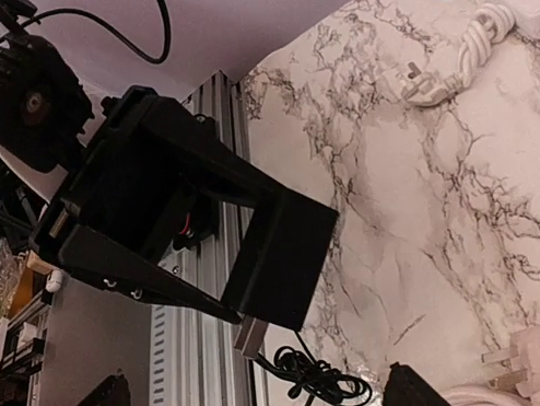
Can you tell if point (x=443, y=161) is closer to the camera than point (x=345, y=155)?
yes
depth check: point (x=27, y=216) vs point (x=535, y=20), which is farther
point (x=27, y=216)
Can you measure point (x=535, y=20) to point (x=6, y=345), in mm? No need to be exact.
1139
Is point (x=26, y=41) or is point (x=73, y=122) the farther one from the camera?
point (x=73, y=122)
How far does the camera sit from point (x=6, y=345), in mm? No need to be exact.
745
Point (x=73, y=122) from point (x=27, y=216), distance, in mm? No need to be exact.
3781
